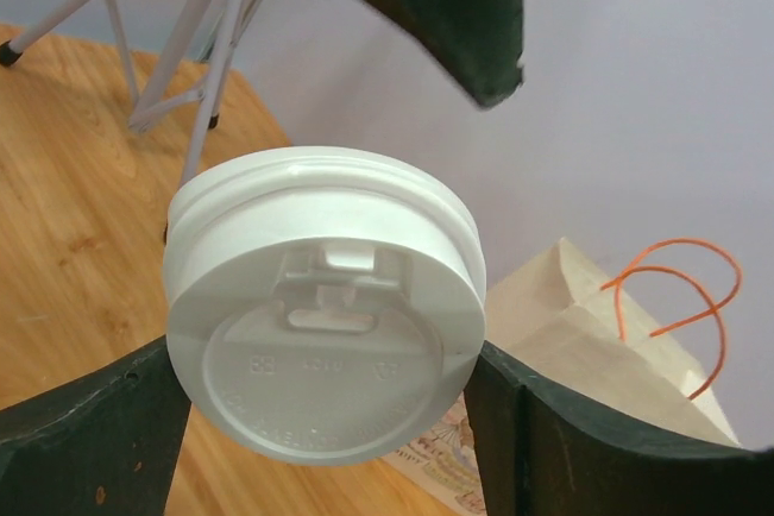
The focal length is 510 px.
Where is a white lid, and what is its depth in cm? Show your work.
Pixel: (326, 268)
Edge pixels: (170, 306), (482, 306)
Size in the image = 482 - 170 = 312 px
True size ≈ 6.6 cm
Depth = focal length · true size / size in the image = 510 · 6.6 / 312 = 10.8 cm
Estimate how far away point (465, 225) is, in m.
0.111
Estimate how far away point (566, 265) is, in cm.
43.6
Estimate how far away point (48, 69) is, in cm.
58.9
